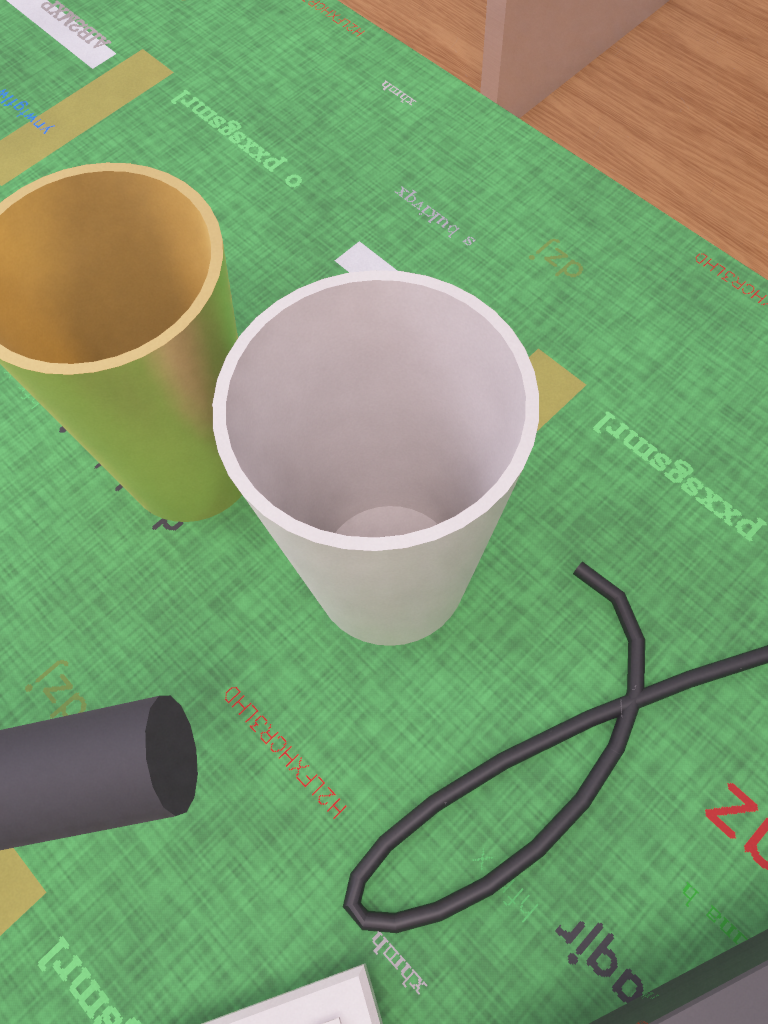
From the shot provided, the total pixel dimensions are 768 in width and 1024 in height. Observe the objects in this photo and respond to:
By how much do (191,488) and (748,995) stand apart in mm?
206

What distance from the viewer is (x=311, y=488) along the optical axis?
26.7cm

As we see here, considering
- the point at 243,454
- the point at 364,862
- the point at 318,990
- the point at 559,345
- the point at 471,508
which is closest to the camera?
the point at 471,508

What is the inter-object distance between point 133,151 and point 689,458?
0.270 m

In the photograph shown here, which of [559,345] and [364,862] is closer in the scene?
[364,862]

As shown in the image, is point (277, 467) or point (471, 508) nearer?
point (471, 508)

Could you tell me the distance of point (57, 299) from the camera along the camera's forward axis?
25.5 centimetres

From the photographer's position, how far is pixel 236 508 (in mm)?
308

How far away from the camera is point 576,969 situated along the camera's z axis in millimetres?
244

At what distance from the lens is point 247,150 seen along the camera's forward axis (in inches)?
14.99

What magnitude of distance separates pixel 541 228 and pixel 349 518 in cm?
15.2

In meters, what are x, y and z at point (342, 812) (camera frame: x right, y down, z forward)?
(-0.013, 0.091, 0.264)

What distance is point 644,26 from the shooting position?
167.6 cm

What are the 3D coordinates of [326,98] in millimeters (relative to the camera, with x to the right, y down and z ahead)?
(-26, -187, 392)

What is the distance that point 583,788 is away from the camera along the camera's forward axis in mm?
259

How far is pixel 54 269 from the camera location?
0.249 metres

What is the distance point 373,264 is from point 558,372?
0.289 ft

